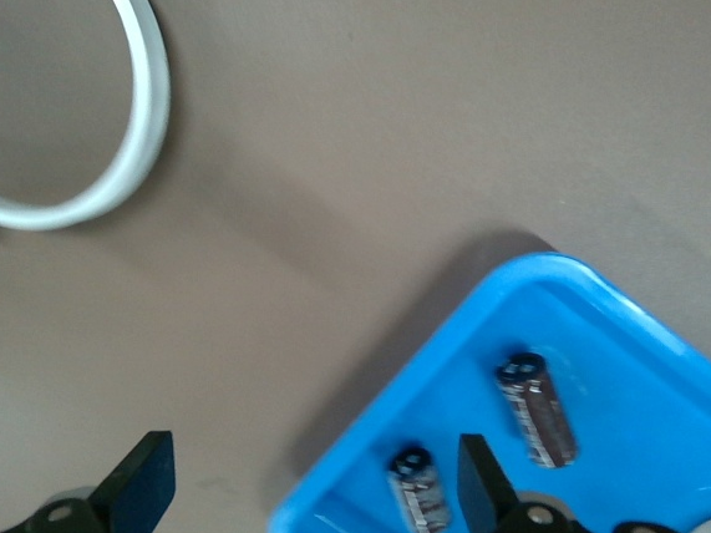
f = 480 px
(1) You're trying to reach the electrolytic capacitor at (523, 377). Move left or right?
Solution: Right.
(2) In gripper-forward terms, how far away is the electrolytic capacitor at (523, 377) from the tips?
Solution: 10 cm.
